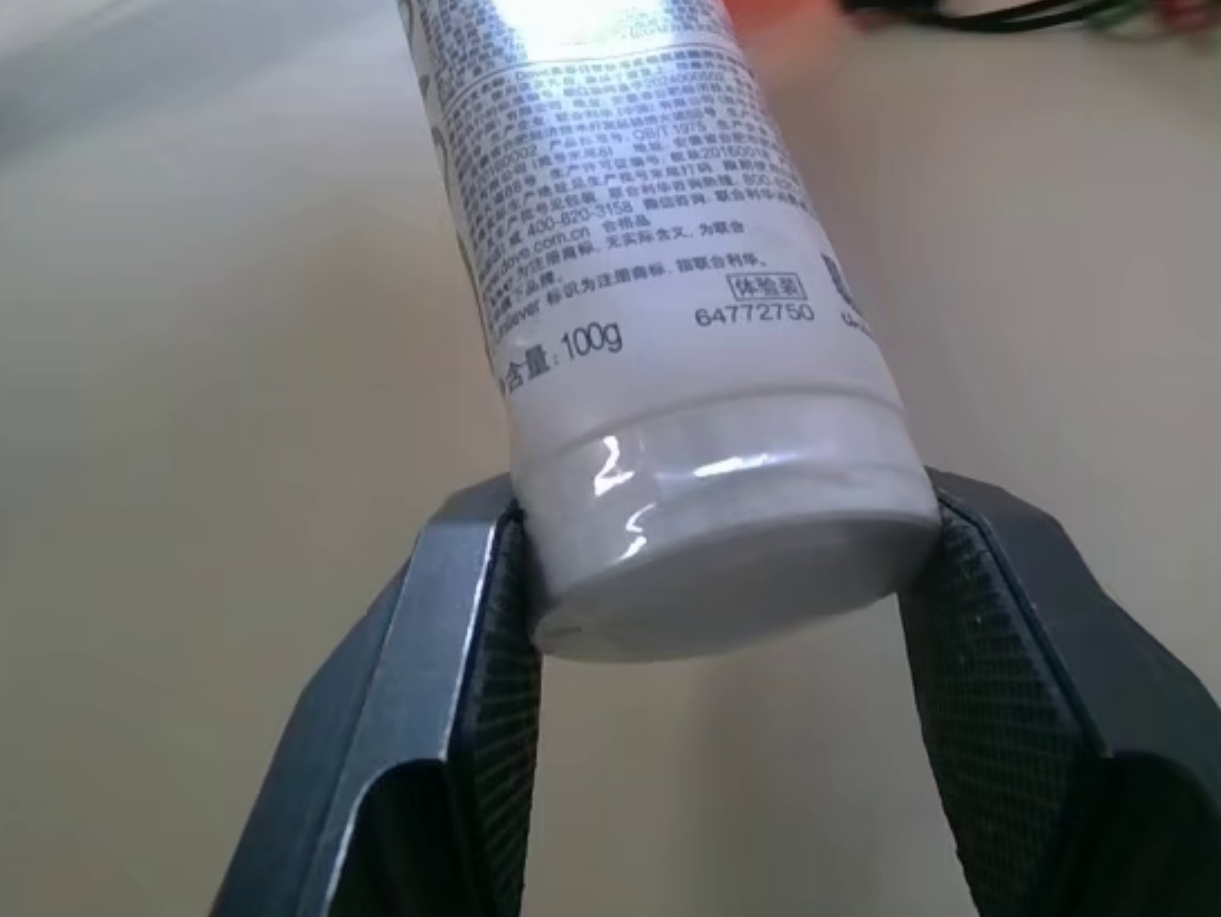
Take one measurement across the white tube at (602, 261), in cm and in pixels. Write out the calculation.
Real size ≈ 3.6 cm
Edges: (476, 290), (810, 214)
Apparent size = √((810 - 476)² + (290 - 214)²) = 343 px
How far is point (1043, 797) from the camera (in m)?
0.061
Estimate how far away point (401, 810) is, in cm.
5.8
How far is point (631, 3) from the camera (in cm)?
10.5
